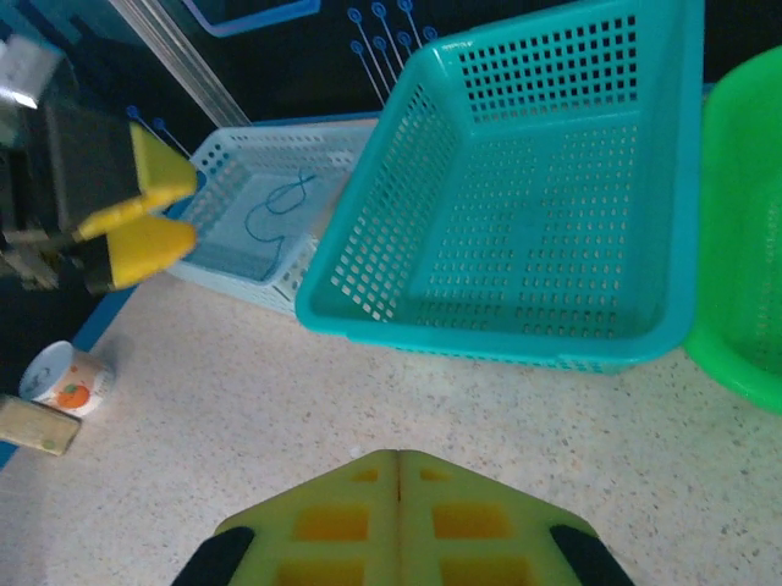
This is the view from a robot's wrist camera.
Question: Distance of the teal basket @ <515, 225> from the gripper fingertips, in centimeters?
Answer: approx 38.7 centimeters

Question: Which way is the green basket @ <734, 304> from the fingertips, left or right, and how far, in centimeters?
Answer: Estimate: 23.3 centimeters to the right.

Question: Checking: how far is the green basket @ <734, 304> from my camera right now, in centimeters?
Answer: It's 32.5 centimeters away.

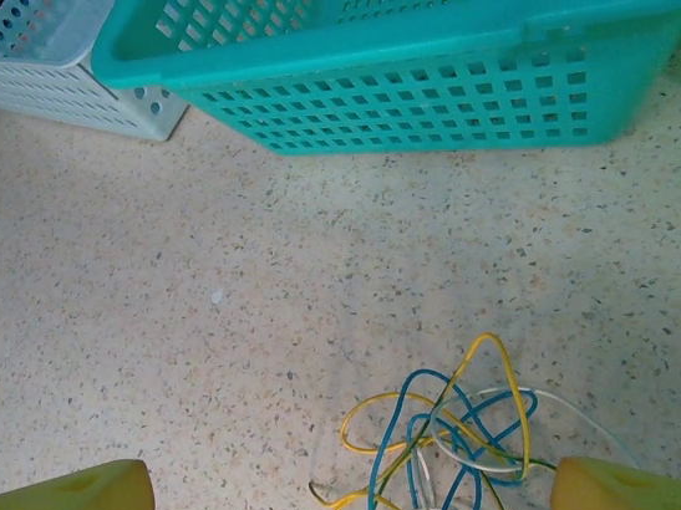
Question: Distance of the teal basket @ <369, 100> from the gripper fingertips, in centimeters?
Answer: approx 16.6 centimeters

